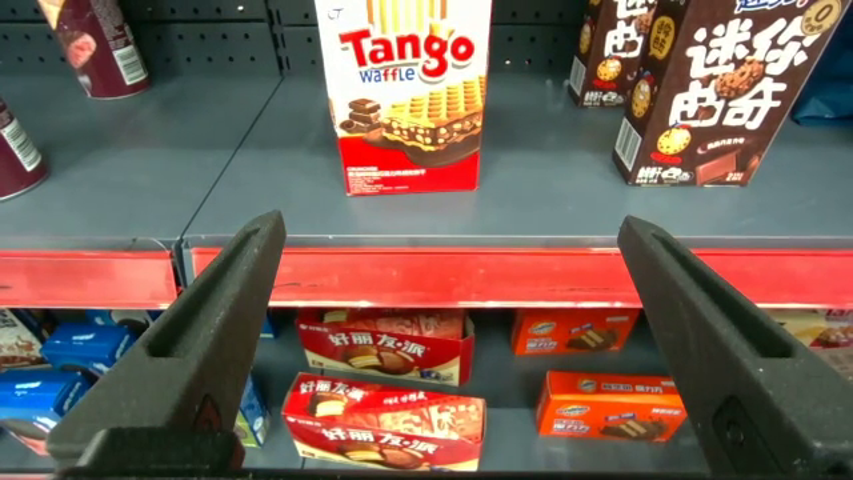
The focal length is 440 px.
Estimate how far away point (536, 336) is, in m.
0.681
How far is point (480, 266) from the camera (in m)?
0.301
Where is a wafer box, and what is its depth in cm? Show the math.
Position in the image: (405, 91)
Edges: (328, 98), (485, 98)
Size in the image = 485 - 328 = 157 px
Physical size ~ 10.5 cm
Depth = focal length * physical size / size in the image = 440 * 10.5 / 157 = 29.4 cm
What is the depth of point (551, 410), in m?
0.573
